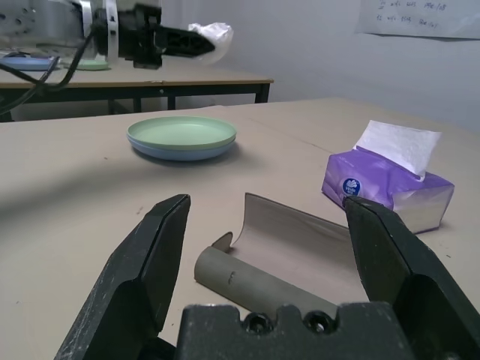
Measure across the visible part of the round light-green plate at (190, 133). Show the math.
Actual size ≈ 18.6 cm
Opposite edges: (127, 133), (235, 133)
Apparent size = 235 − 127 = 108 px
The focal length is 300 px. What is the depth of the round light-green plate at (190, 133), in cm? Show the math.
Distance = focal length × actual size / apparent size = 300 × 18.6 / 108 = 51.7 cm
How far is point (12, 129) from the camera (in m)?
0.517
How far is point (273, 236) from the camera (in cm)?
29.8
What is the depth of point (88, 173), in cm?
40.0
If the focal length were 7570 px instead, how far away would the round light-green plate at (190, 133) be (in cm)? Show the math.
Distance = focal length × actual size / apparent size = 7570 × 18.6 / 108 = 1303.7 cm
